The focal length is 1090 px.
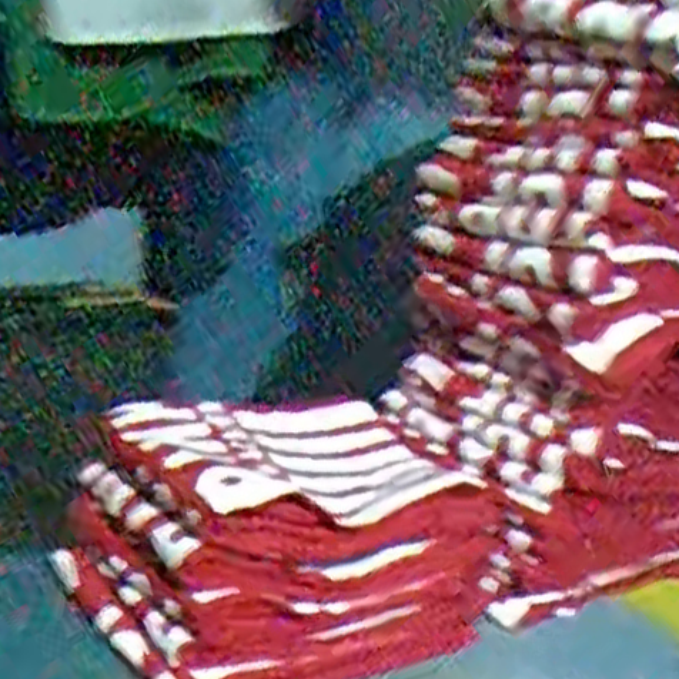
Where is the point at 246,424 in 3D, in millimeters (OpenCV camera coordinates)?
(-74, 68, 866)

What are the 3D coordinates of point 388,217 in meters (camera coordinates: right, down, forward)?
(0.050, -0.124, 1.106)

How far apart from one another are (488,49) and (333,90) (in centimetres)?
18.2

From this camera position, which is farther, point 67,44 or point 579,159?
point 67,44

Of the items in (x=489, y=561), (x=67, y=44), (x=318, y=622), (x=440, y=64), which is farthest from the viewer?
(x=67, y=44)

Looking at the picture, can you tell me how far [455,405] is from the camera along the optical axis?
90.8cm

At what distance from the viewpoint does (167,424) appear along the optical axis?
2.775ft

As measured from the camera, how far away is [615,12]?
74.9 centimetres

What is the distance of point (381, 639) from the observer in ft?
2.55

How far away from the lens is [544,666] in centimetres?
81.0

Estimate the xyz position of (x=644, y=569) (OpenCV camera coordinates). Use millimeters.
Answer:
(266, 201, 933)

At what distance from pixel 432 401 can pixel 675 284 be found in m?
0.22

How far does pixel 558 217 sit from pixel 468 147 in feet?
0.41

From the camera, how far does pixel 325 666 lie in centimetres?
75.9

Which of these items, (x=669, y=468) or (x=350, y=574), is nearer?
(x=350, y=574)

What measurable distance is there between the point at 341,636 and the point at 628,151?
39.8 centimetres

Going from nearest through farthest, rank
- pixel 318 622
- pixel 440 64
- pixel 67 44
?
pixel 318 622
pixel 440 64
pixel 67 44

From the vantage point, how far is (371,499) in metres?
0.79

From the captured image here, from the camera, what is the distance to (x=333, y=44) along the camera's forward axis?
3.176 feet

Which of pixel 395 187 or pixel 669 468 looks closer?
pixel 669 468

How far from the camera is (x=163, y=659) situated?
2.383ft

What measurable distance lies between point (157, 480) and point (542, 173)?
1.189ft

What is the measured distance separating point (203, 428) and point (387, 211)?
354mm
